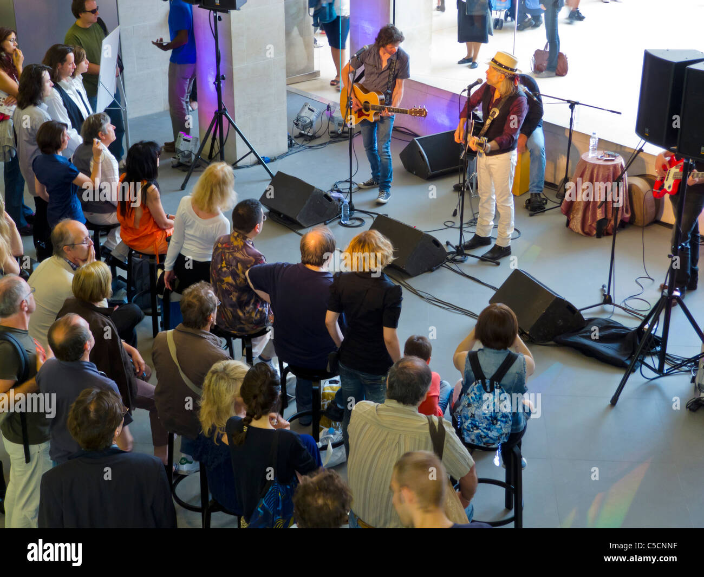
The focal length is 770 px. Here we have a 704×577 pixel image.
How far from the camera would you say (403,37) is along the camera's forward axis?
7098 millimetres

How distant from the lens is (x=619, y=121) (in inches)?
308

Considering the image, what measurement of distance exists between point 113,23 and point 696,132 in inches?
281

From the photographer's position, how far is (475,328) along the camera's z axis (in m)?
3.64

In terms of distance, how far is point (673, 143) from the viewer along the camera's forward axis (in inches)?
179

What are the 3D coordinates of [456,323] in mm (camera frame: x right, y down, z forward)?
(767, 255, 5668)

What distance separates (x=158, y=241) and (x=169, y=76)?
372 cm

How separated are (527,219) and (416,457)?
16.7 ft

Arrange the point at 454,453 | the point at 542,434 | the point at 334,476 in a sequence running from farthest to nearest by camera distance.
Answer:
1. the point at 542,434
2. the point at 454,453
3. the point at 334,476

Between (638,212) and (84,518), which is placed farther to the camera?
(638,212)

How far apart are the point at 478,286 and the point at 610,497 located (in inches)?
95.9

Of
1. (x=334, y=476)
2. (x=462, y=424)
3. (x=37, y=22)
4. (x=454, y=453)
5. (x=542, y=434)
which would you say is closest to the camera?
(x=334, y=476)

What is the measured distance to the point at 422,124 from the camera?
362 inches

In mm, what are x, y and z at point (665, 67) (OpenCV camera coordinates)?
(1821, -1281, 4477)

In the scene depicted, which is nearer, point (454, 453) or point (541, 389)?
point (454, 453)

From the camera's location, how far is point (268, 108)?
28.2 ft

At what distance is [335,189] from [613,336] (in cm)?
347

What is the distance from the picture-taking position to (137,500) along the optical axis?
2.86m

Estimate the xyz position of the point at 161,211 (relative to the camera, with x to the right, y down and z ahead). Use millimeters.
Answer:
(-1300, -524, 5246)

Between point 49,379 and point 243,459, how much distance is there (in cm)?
102

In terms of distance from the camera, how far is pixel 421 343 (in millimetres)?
3701

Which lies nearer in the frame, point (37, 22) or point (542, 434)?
point (542, 434)

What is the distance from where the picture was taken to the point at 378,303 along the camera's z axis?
3.79 m
